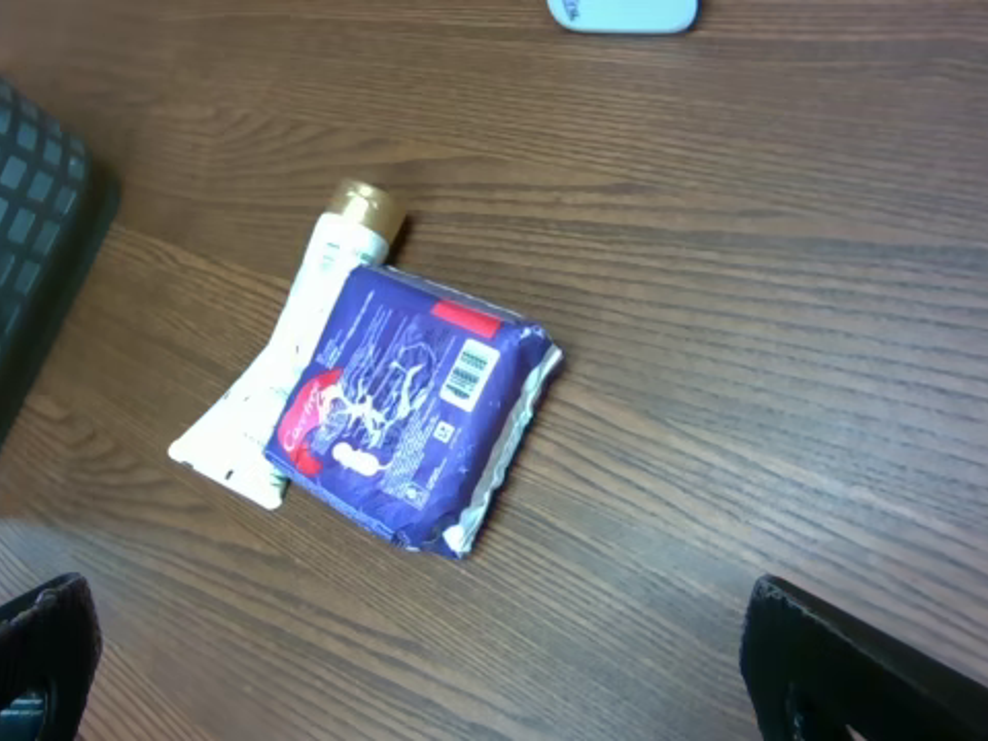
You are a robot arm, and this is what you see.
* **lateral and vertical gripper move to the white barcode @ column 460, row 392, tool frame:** 2 centimeters to the right and 8 centimeters down
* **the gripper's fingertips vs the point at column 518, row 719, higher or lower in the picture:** higher
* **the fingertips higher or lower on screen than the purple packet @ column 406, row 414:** lower
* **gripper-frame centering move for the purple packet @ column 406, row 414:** 1 centimeter to the left and 9 centimeters down
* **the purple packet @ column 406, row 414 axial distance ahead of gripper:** 23 centimeters
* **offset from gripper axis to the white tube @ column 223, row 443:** 12 centimeters to the left and 14 centimeters down
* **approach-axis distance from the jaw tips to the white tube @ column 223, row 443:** 28 centimeters
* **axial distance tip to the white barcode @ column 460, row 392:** 22 centimeters
